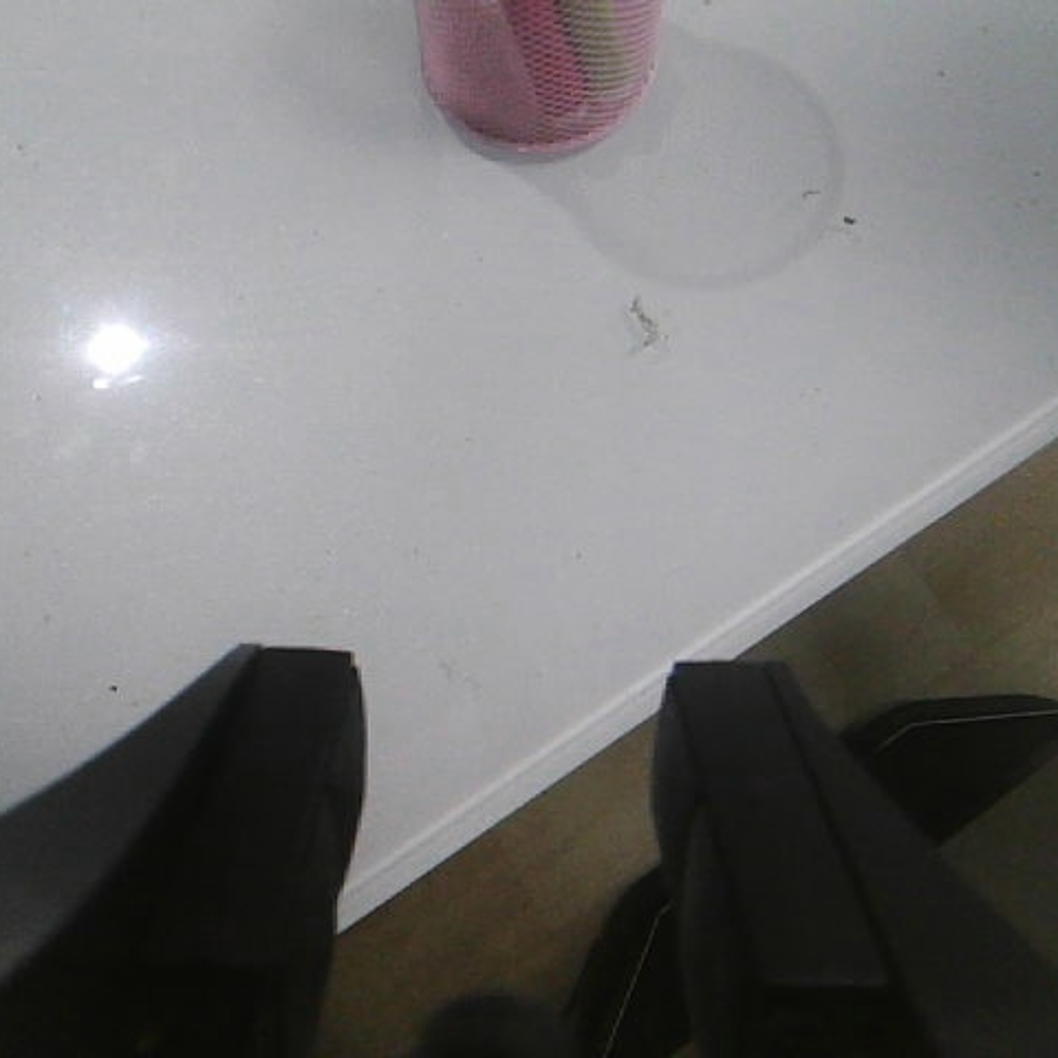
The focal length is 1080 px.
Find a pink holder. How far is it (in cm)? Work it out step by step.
Location: (534, 76)
Endpoints: (424, 76), (651, 76)
Size in the image = 651 - 424 = 227 px
Actual size ≈ 7.4 cm
Distance from the camera = focal length * actual size / size in the image = 1080 * 7.4 / 227 = 35.2 cm
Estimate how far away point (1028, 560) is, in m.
1.012
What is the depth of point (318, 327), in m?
0.348
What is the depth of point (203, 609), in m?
0.323
